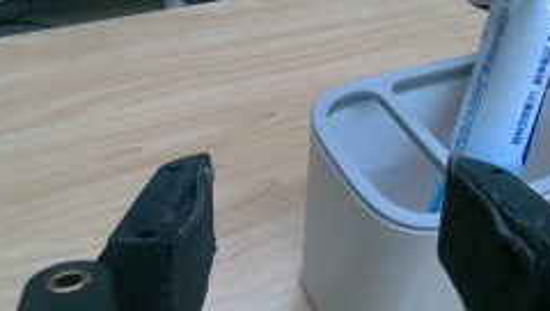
(1) I need the actual distance from the spot at pixel column 58, row 184 to the spot at pixel column 113, row 56, not the on-screen one. Roughly is fine. Tell me briefly.
Solution: Somewhere around 6 inches.
(2) Compute the depth of the spot at pixel column 124, row 40 in camera coordinates. Roughly is fine. Tell me briefly.
Solution: 17 inches.
(3) Distance from camera to the spot at pixel column 14, row 229: does it exceed 20 inches? Return a boolean.
Solution: False
(4) depth from camera for the spot at pixel column 56, row 222
Roughly is fine. Tell me briefly.
Solution: 11 inches or so.
